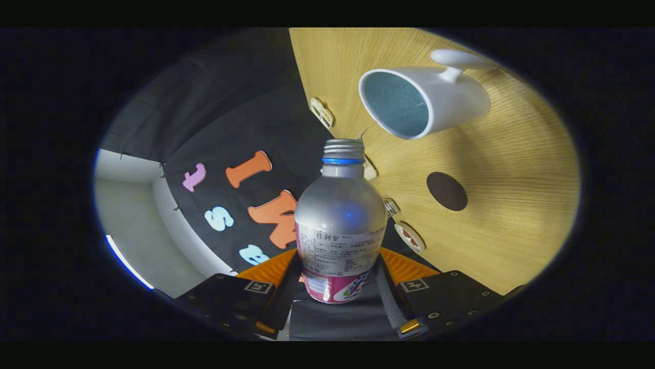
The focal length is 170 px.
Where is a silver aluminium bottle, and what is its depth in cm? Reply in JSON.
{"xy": [340, 215], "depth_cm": 9.3}
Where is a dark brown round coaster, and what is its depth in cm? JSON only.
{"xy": [447, 191], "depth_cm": 28.2}
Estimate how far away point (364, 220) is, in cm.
9.5
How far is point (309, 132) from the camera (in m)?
0.780
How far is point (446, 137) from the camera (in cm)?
20.5
